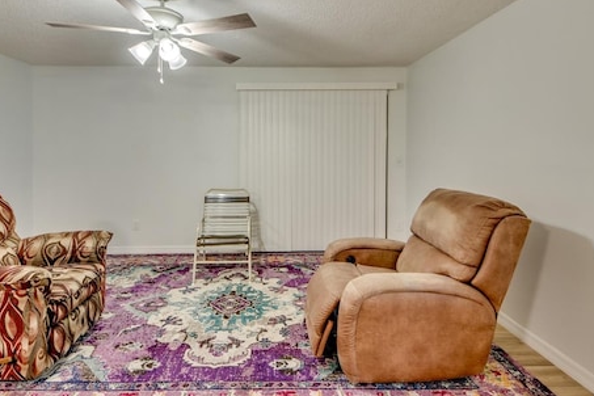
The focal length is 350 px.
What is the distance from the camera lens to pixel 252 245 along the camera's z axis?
430 centimetres

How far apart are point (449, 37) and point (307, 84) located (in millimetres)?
1591

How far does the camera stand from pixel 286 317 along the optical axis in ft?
8.89

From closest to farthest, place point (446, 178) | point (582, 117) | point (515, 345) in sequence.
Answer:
point (582, 117) < point (515, 345) < point (446, 178)

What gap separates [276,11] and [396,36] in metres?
1.16

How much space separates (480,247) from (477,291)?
232 millimetres

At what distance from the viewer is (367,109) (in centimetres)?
417

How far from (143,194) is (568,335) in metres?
4.08

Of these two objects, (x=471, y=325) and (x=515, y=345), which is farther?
(x=515, y=345)

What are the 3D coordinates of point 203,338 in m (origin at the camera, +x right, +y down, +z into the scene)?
(-0.61, 0.92, 2.42)

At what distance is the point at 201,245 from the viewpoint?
351cm

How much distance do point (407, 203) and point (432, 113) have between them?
1187mm

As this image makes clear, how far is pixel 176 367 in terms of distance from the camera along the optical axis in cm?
211

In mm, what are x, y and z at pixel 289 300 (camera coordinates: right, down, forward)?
(-63, 838, 3004)

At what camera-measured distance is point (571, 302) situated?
2.01 meters

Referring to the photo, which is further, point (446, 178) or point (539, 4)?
point (446, 178)

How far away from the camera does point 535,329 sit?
232 centimetres

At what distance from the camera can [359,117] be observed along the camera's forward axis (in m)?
4.18

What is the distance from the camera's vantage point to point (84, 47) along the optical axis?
3.30 m

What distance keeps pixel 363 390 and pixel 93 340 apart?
173cm

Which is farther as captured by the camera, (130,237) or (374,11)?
(130,237)

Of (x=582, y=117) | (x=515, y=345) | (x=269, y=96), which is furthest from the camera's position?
(x=269, y=96)

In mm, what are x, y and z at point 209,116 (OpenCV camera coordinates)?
(-1045, -990, 4165)
